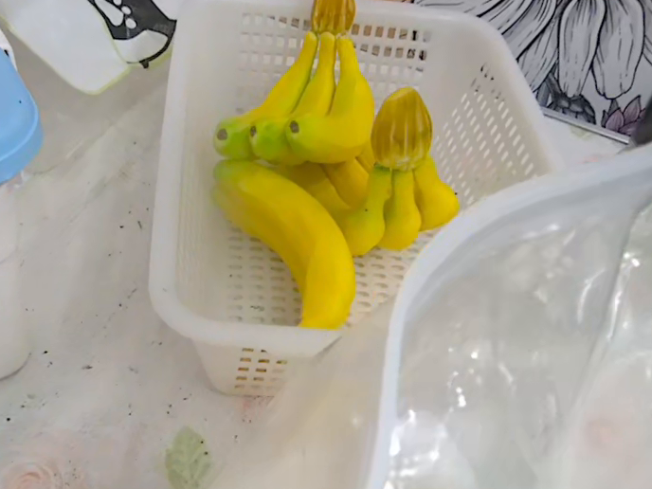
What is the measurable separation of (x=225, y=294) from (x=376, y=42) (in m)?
0.26

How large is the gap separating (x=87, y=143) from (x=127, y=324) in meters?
0.20

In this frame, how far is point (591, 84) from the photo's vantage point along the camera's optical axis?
78.5cm

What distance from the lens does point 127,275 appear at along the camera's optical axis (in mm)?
467

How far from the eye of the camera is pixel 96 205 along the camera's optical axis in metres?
0.51

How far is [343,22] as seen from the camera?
551mm

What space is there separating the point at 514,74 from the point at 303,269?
232 millimetres

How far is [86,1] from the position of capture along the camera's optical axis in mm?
548

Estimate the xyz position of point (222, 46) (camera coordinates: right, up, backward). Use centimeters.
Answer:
(-9.2, 15.4, -56.2)

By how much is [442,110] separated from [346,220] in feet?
0.67

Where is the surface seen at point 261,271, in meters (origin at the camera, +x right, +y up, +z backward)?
(-0.053, -0.021, -0.489)

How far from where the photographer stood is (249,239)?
1.672 ft

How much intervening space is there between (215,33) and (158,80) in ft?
0.33

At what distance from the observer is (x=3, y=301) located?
33.6 cm

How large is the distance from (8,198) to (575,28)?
0.65 meters

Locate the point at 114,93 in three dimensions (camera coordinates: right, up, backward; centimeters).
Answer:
(-19.4, 12.5, -57.9)

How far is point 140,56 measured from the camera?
57.0 centimetres

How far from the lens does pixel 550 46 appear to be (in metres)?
0.78
